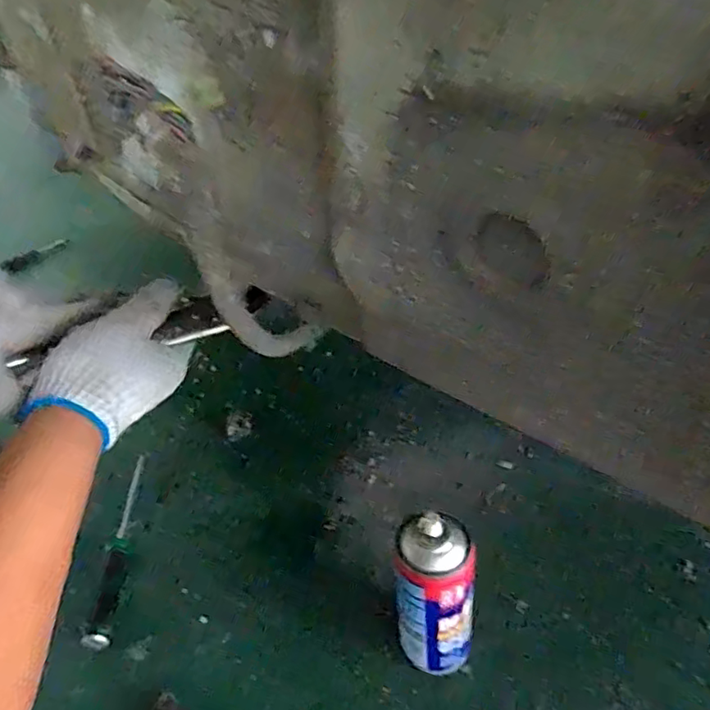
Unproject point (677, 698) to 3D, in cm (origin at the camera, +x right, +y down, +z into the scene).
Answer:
(28.0, 29.8, 48.0)

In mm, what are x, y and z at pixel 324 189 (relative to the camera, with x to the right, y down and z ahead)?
(-13, -72, 242)

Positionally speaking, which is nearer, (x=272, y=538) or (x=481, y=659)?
(x=481, y=659)

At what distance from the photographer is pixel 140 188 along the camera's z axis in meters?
0.35

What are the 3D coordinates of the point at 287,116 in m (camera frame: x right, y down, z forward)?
(-0.029, -0.103, 0.240)

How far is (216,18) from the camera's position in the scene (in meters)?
0.23

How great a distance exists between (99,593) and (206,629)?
120 mm

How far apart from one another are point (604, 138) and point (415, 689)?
1.645 feet

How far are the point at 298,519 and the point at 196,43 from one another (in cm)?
53.0

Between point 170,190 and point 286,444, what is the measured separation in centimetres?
48.2

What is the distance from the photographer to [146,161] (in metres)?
0.30

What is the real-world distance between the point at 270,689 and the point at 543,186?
508 mm

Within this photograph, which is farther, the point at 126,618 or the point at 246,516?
the point at 246,516

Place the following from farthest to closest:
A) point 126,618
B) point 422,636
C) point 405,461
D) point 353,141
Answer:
point 405,461 > point 126,618 > point 422,636 > point 353,141

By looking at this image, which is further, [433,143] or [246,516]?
[246,516]

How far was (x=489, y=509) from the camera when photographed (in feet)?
2.13

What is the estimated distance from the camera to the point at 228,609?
0.57 m

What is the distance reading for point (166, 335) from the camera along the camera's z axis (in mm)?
411

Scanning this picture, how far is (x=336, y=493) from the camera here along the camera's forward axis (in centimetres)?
68.2

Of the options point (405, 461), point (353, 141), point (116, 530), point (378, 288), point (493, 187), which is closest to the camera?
point (493, 187)

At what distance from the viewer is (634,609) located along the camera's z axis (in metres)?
0.54

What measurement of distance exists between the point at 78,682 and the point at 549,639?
441 mm

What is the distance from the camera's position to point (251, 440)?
75.1 centimetres
